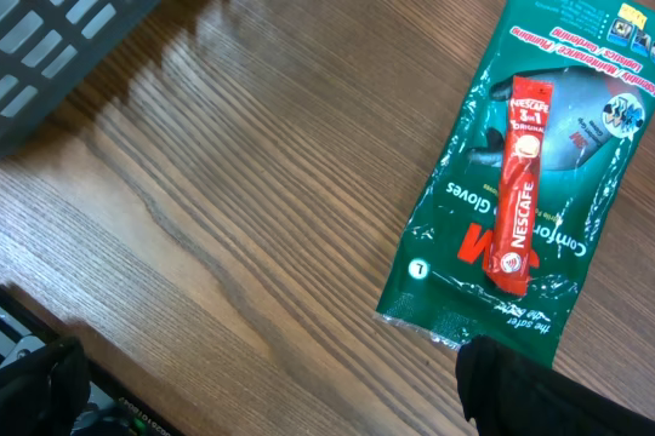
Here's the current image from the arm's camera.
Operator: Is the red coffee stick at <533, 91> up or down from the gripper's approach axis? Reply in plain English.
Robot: To aim directly at the red coffee stick at <533, 91>, the end effector must shift, in its own frame, up.
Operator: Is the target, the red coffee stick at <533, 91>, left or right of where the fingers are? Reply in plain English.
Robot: The red coffee stick at <533, 91> is positioned to the gripper's right.
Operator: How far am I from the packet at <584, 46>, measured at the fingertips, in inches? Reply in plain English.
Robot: The distance separating the packet at <584, 46> from the fingertips is 13.3 in.
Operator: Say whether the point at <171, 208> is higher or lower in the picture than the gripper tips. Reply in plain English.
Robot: The point at <171, 208> is higher in the picture.
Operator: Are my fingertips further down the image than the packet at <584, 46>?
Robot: Yes.
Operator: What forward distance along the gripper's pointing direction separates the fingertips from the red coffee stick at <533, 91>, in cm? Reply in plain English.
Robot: In the pointing direction, the distance still to close between the jaws and the red coffee stick at <533, 91> is 22.8 cm.
